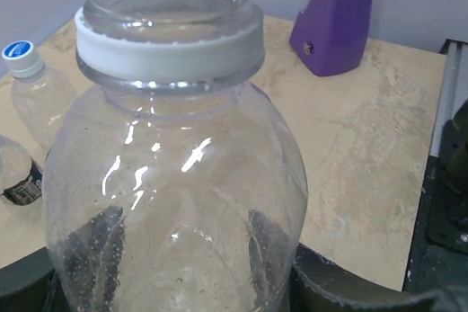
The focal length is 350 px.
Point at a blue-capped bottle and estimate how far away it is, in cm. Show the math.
Pixel: (42, 93)
Edge pixels: (14, 107), (63, 75)
Span in the image = sqrt((63 - 14)^2 + (107 - 75)^2) = 59 px
Physical span ≈ 5.8 cm
Distance = focal length * physical span / span in the image = 350 * 5.8 / 59 = 34.4 cm
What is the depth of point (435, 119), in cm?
50.4
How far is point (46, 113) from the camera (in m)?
0.36
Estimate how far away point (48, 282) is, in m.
0.08
